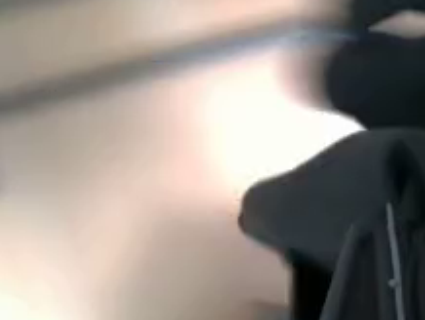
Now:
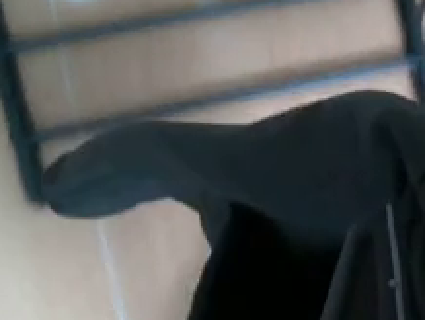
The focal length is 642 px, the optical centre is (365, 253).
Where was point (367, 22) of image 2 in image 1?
out of view
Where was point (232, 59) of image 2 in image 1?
[171, 18]
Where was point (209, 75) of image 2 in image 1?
[146, 36]
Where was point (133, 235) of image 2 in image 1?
[73, 215]
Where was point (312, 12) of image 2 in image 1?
out of view
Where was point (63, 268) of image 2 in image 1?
out of view
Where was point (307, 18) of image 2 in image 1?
out of view
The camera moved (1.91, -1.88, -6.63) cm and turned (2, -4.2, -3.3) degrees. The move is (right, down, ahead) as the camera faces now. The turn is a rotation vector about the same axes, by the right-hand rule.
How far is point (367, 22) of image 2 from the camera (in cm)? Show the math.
Match in image 1: out of view, so can't triangulate
Estimated depth: about 125.7 cm
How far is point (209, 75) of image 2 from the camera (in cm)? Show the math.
Match in image 1: (146, 36)
Lens distortion: small
Without the rotation = (146, 36) rotated by (-2, 4.2, 3.3) degrees = (211, 54)
Parallax in y = 54 - 75 = -21 px
Pixels from centre = 54 - 253 = -199 px
Depth = (focal length * move down - pixels from centre * move ahead) / parallax = (642 * (-1.88) - (-199) * (-6.63)) / (-21) = (-1206.96 - 1319.37) / (-21) = -2526.33 / (-21) = 120.3 cm
